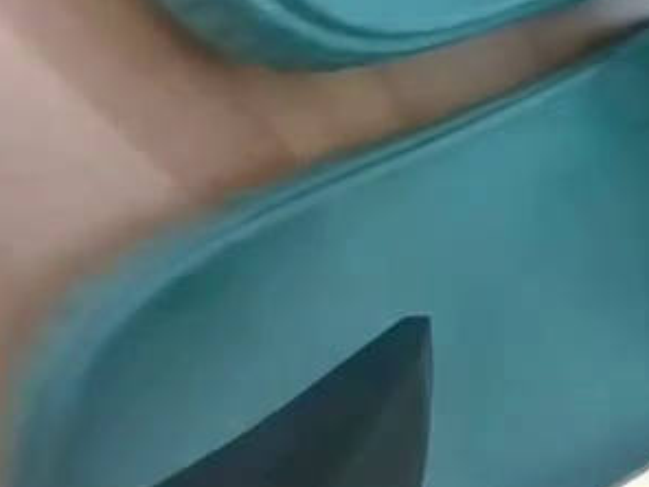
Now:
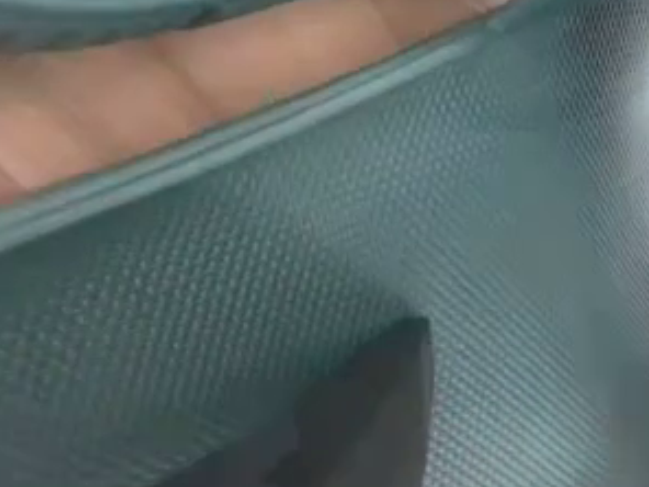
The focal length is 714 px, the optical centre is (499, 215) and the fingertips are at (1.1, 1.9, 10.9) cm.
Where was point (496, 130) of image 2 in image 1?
[614, 133]
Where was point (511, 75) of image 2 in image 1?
[629, 92]
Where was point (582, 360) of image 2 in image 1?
out of view
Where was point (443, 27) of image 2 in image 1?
[576, 54]
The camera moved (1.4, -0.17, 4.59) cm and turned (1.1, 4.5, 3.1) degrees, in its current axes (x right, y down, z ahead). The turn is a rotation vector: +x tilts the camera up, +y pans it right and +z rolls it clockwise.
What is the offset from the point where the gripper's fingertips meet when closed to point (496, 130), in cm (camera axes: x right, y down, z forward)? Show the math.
In image 1: (614, 133)
Lens distortion: small
With the camera's turn undone = (614, 133) rotated by (-1.1, -4.5, -3.1) degrees = (553, 143)
Disparity in x = 553 − 496 = 57 px
Pixels from centre = 553 − 499 = 54 px
Depth = (focal length × move right − pixels from centre × move ahead) / disparity = (714 × 1.4 − 54 × 4.59) / 57 = (999.6 − 247.86) / 57 = 751.74 / 57 = 13.2 cm
Right of the camera = (x − centre x) × depth / focal length = (496 − 499) × 13.2 / 714 = -0.1 cm
Down from the camera = (y − centre y) × depth / focal length = (130 − 215) × 13.2 / 714 = -1.6 cm
From the fingertips = (right, down, depth) − fingertips = (-0.1, -1.6, 13.2) − (1.1, 1.9, 10.9) = (-1.2, -3.5, 2.3) cm
Between the fingers? no
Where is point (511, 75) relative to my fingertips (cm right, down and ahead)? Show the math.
In image 1: (629, 92)
Lens distortion: small
With the camera's turn undone = (629, 92) rotated by (-1.1, -4.5, -3.1) degrees = (565, 102)
Disparity in x = 565 − 511 = 54 px
Pixels from centre = 565 − 499 = 66 px
Depth = (focal length × move right − pixels from centre × move ahead) / disparity = (714 × 1.4 − 66 × 4.59) / 54 = (999.6 − 302.94) / 54 = 696.66 / 54 = 12.9 cm
Right of the camera = (x − centre x) × depth / focal length = (511 − 499) × 12.9 / 714 = 0.2 cm
Down from the camera = (y − centre y) × depth / focal length = (75 − 215) × 12.9 / 714 = -2.5 cm
From the fingertips = (right, down, depth) − fingertips = (0.2, -2.5, 12.9) − (1.1, 1.9, 10.9) = (-0.9, -4.4, 2.0) cm
Between the fingers? no
